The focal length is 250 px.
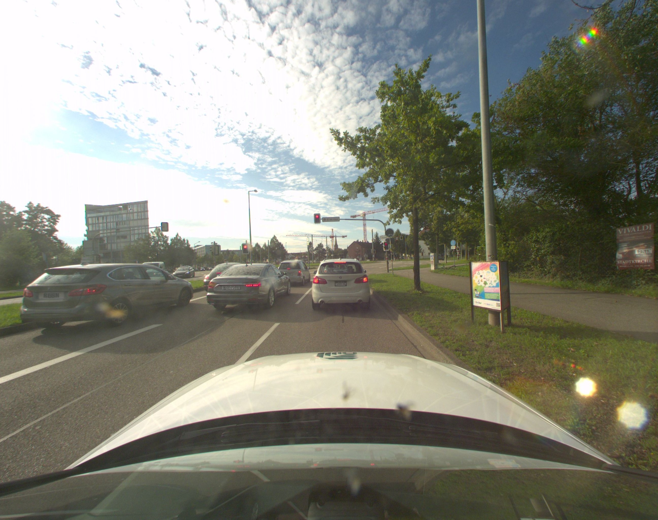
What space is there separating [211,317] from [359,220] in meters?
19.7

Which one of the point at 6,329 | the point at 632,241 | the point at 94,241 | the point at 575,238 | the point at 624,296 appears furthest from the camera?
the point at 94,241

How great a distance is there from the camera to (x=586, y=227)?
8517 mm

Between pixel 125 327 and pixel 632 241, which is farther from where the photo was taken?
pixel 632 241

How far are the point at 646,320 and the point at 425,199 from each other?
6.26m

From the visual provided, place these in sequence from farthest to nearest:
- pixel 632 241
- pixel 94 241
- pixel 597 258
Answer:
pixel 94 241 → pixel 597 258 → pixel 632 241

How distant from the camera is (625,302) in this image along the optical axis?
18.8ft

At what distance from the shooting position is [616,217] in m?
7.61

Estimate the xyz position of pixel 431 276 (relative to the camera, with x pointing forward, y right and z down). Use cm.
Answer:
(1620, 643, 115)

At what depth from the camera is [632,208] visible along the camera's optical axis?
25.3 feet

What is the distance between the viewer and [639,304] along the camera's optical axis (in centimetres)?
548

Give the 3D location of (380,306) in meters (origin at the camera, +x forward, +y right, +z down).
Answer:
(7.91, 1.51, 1.51)

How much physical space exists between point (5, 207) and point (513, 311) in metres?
81.8

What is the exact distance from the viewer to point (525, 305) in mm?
6289

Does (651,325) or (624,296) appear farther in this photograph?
(624,296)

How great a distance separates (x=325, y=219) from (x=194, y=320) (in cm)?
1898

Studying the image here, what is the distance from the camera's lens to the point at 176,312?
7821 millimetres

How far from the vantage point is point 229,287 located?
730 cm

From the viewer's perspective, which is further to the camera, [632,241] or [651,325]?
[632,241]

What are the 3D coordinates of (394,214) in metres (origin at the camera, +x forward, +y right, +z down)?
(10.71, 2.66, -1.89)

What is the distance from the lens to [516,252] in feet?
36.2

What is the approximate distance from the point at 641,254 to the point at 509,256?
444 centimetres

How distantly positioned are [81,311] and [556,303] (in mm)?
11185
